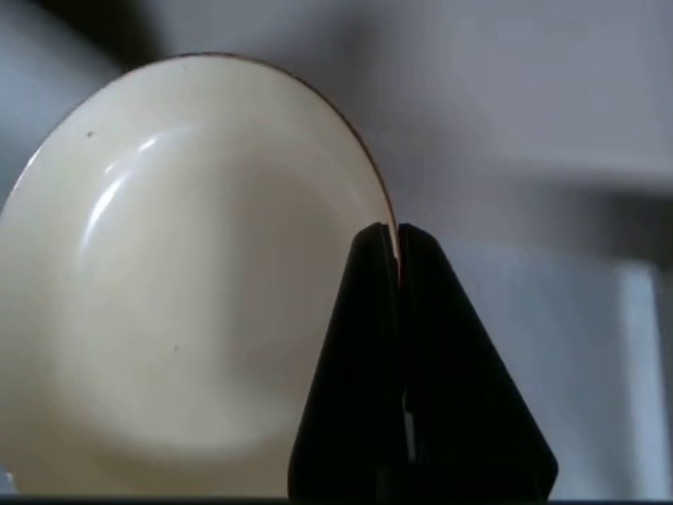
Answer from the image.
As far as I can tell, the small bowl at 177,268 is 18 centimetres from the camera.
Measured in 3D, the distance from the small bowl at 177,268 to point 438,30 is 21 centimetres.
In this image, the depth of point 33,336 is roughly 17 centimetres.
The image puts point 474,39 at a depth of 27 centimetres.
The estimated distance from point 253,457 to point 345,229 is 8 centimetres.
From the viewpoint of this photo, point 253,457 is 16 centimetres away.
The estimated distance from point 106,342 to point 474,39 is 25 centimetres.
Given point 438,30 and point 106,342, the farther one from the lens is point 438,30.
